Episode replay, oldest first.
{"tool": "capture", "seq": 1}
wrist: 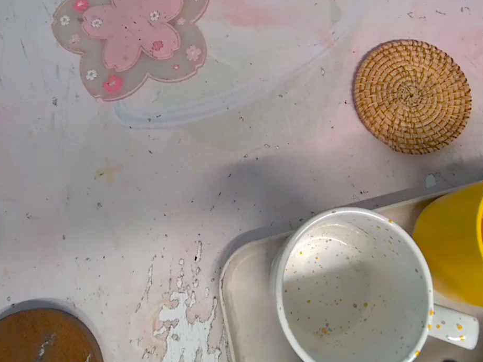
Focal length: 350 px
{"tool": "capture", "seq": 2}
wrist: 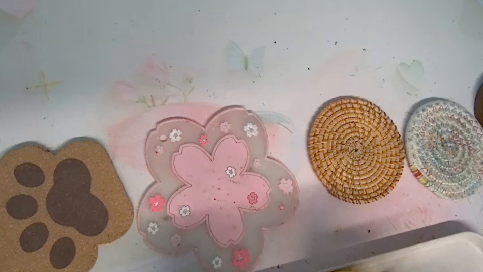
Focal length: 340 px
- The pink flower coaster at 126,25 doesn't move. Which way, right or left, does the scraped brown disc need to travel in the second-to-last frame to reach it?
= right
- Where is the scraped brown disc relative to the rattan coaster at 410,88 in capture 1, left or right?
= left
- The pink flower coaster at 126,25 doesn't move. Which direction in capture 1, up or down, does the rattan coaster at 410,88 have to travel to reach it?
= up
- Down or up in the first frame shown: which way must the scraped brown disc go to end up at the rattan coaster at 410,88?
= up
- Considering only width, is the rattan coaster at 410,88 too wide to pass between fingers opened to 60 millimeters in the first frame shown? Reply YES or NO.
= YES.
